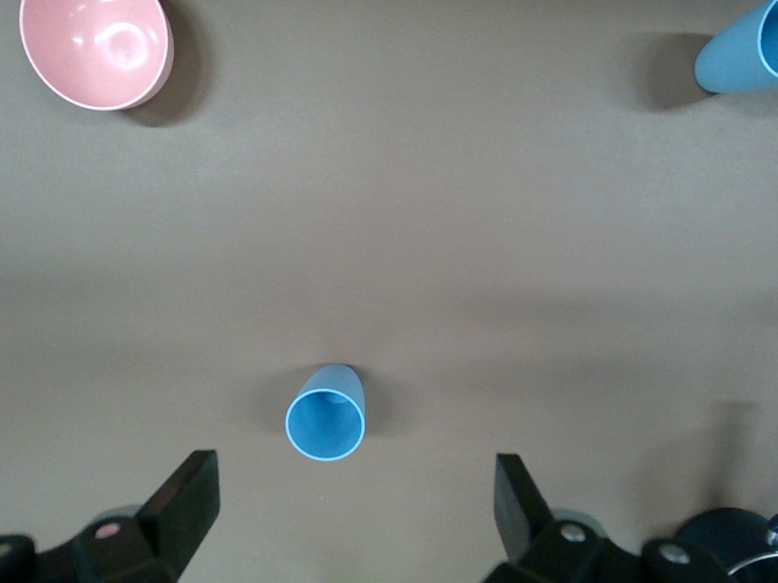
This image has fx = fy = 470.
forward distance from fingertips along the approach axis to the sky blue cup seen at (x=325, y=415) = 37 centimetres
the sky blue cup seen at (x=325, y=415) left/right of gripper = left
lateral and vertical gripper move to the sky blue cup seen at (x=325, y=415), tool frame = 6 centimetres to the left, then 12 centimetres down
